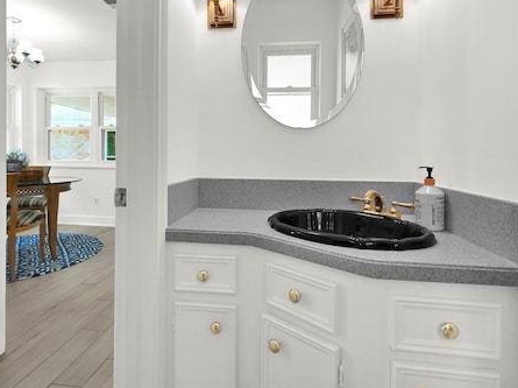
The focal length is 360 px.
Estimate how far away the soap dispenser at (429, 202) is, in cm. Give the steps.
Edges: (430, 166), (430, 230)
Real span ≈ 24.3 cm
Span in the image = 230 - 166 = 64 px
Depth = focal length × real span / span in the image = 360 × 24.3 / 64 = 136.7 cm
